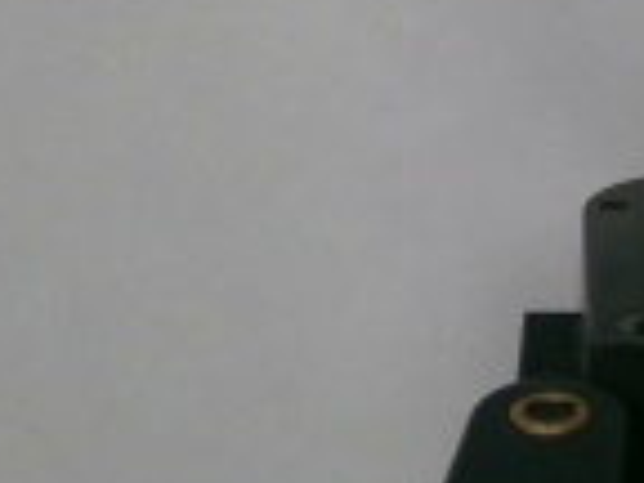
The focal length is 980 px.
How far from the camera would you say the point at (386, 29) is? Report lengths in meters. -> 0.137 meters.
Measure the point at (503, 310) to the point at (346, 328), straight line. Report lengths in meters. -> 0.020 meters.
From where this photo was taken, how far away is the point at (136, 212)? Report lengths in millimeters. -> 141 millimeters.
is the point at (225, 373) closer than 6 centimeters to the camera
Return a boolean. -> False
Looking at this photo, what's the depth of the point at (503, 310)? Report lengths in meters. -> 0.117 meters.
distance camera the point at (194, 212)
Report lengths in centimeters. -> 13.7 centimeters.
